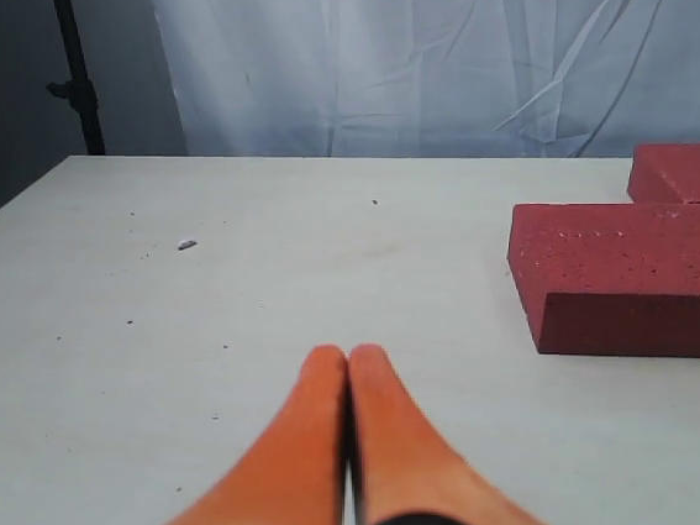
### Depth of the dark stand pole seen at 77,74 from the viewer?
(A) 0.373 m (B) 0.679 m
B

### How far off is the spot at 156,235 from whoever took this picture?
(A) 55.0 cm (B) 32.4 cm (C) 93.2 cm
A

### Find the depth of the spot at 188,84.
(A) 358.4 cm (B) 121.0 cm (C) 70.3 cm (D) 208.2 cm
C

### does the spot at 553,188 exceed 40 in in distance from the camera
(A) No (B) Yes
A

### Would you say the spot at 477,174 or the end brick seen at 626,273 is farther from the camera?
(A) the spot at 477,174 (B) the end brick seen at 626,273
A

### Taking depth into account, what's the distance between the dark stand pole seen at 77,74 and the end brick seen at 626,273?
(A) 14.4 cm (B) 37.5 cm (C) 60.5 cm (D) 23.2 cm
C

